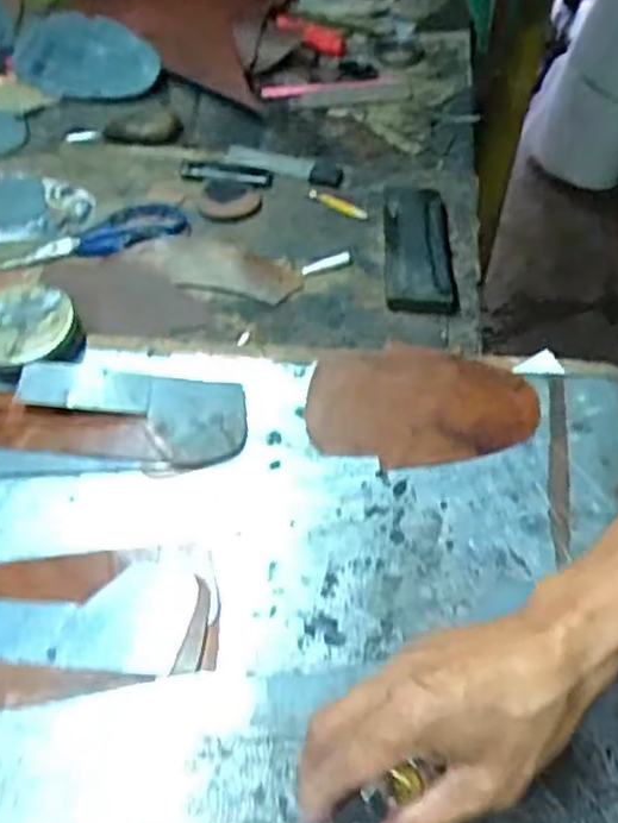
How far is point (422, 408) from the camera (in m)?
0.530
